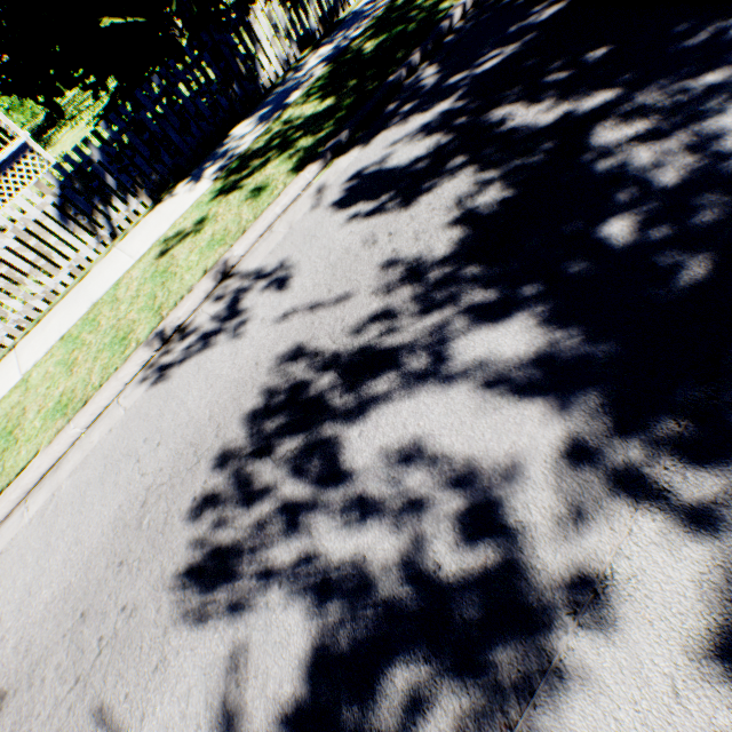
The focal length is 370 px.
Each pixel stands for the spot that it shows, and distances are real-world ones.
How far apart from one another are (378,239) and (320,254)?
66 cm

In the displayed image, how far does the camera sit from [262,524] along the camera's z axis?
8.28 ft

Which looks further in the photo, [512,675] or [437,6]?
[437,6]

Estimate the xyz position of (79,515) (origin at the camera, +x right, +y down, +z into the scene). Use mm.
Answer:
(-2637, 1374, 3369)

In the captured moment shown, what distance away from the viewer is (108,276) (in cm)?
570

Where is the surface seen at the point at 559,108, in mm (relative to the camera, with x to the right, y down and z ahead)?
(1810, -2409, 3418)

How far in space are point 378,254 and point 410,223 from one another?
1.42 ft

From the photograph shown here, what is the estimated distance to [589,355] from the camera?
218 centimetres

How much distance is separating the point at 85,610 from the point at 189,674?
1.22 m

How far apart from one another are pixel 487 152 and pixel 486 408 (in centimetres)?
268

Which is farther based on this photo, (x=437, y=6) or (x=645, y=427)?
(x=437, y=6)

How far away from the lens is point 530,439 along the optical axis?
2.08 m

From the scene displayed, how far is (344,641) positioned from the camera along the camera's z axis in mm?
1962

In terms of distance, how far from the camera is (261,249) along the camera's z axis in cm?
441

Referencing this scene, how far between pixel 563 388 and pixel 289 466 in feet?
6.19

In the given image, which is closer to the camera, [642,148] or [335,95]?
[642,148]

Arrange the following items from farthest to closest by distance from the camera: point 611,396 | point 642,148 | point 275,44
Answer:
point 275,44
point 642,148
point 611,396

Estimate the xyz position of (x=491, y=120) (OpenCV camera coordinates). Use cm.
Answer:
(129, -253, 377)

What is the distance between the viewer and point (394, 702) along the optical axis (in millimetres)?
1746

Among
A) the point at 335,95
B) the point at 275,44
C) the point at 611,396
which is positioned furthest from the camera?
the point at 275,44

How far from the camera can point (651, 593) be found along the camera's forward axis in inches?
61.9

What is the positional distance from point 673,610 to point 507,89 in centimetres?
466

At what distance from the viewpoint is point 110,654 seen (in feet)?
8.23
